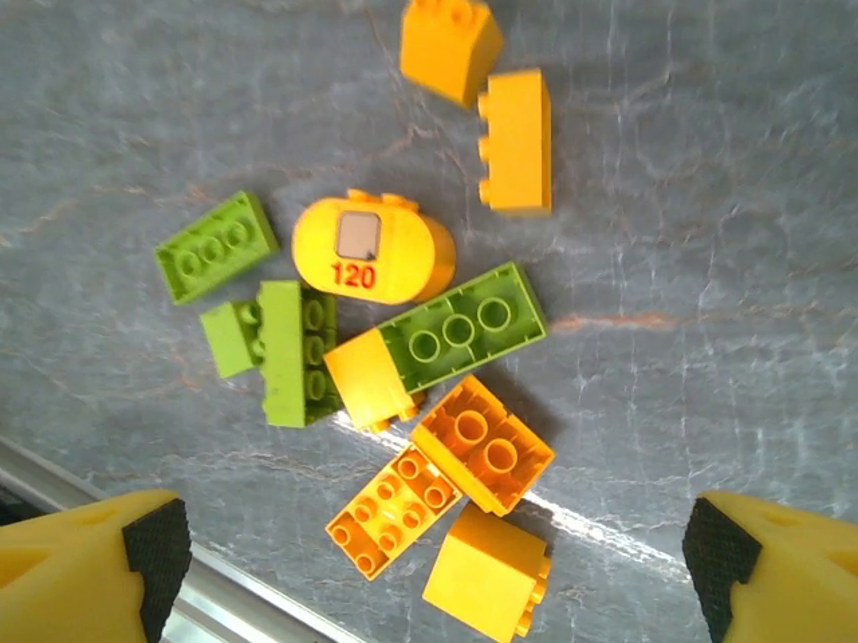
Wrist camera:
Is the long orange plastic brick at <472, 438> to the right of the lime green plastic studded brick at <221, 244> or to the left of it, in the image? right
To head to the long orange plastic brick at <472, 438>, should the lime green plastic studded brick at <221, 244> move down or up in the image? down
